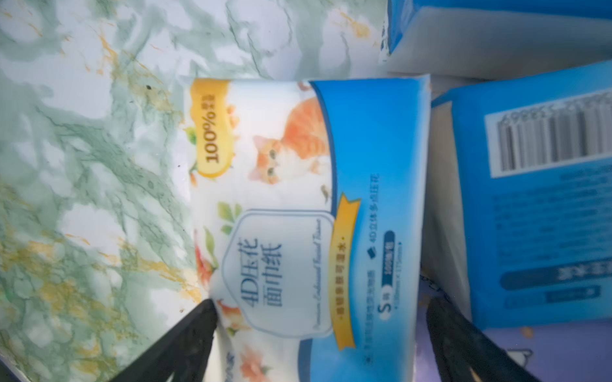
| less depth (the surface at column 74, row 314 vs the surface at column 203, row 241) | The surface at column 203, row 241 |
| less depth (the white pack at column 295, row 199 vs the surface at column 159, row 215) | The white pack at column 295, row 199 |
| the surface at column 372, row 158 distance from lens | 7 cm |
| the surface at column 485, row 326 distance to camera | 8 cm |
| the surface at column 186, row 344 range from camera | 8 cm |
| the surface at column 553, row 21 distance to camera | 7 cm |
| 3D dist the surface at column 159, row 215 to the white pack at column 295, row 199 | 13 cm |
